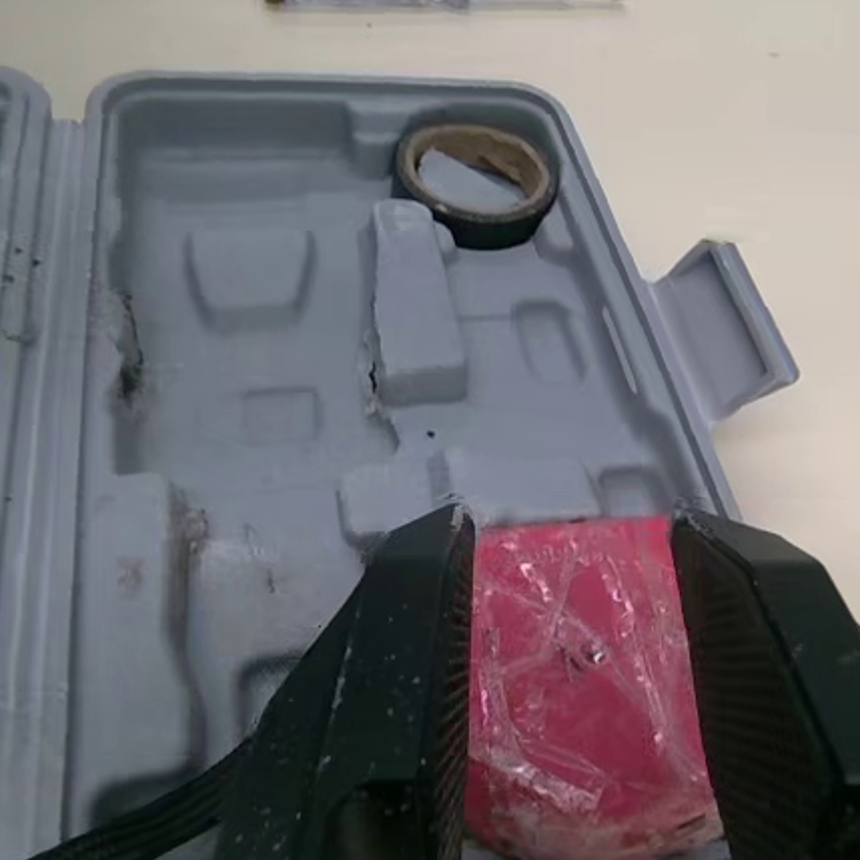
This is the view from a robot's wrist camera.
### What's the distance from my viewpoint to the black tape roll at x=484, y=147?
8.3 inches.

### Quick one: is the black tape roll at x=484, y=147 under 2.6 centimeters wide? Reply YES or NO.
NO.

